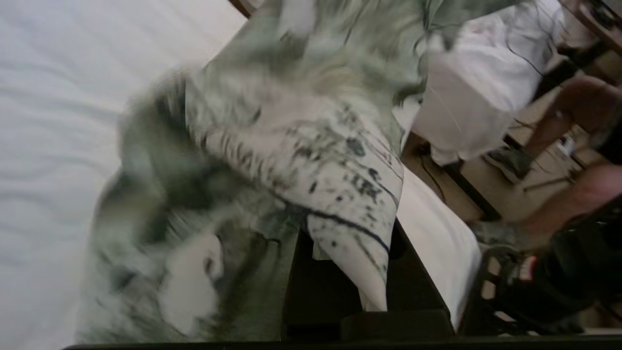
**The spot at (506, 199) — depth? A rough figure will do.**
5 ft, roughly.

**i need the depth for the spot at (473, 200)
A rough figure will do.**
About 5 ft.

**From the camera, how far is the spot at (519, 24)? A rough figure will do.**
3 ft or so.

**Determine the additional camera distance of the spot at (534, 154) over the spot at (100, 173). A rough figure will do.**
by 4 ft

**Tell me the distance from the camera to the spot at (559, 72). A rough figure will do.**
I'd estimate 4 ft.

